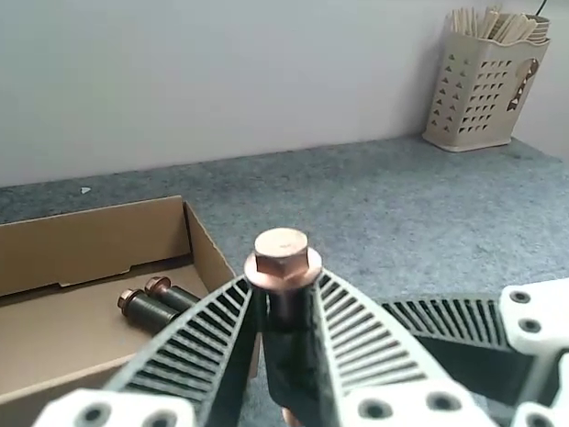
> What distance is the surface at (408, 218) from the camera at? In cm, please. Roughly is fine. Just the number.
45
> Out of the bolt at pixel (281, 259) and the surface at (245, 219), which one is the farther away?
surface at (245, 219)
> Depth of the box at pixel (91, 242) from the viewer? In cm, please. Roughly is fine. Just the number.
31
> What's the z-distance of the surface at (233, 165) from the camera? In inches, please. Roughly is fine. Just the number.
20
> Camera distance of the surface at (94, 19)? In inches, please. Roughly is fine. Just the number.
15
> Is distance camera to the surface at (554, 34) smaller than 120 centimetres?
yes
